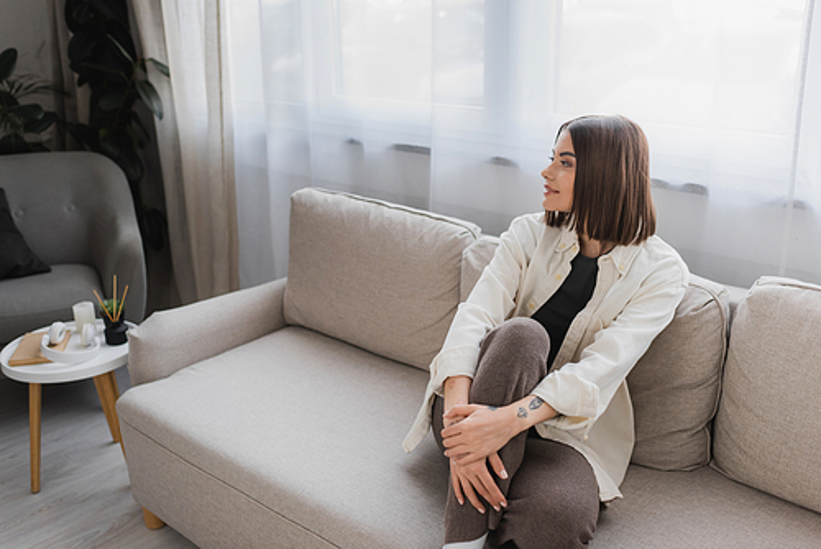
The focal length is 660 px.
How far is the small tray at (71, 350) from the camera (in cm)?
180.2
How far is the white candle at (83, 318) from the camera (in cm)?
188.8
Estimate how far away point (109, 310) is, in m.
1.905
